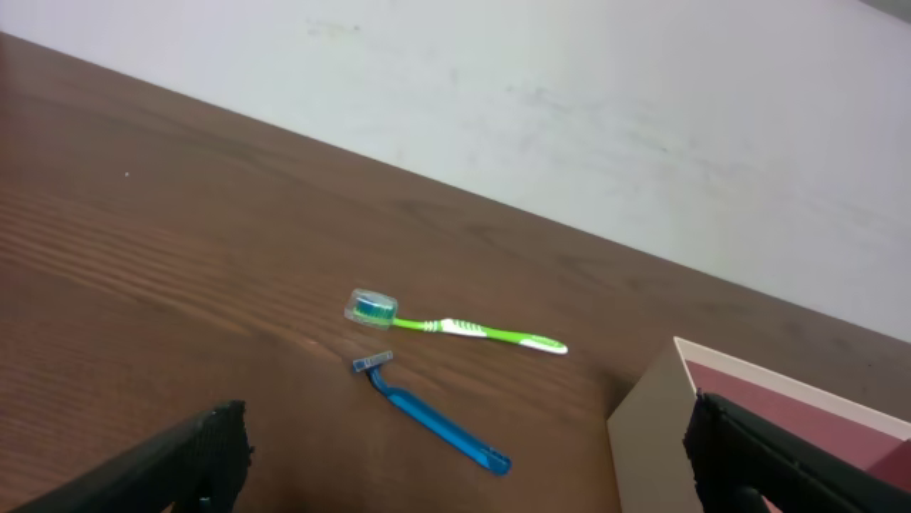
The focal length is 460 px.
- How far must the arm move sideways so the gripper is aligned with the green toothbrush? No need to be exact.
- Left: 6 centimeters.
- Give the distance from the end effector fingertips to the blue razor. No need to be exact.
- 20 centimeters.
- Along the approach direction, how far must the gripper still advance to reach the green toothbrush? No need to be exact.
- 22 centimeters.
